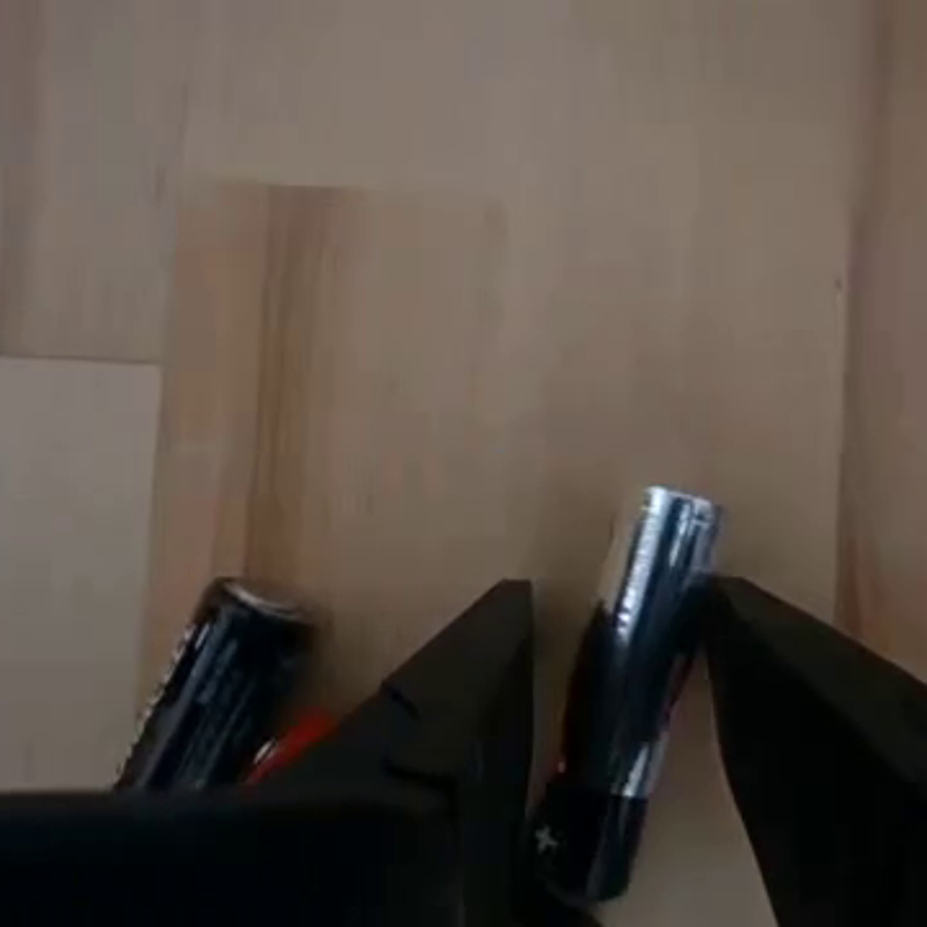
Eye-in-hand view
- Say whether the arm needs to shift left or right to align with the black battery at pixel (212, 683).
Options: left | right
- left
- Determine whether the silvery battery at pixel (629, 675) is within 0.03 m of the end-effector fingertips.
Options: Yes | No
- Yes
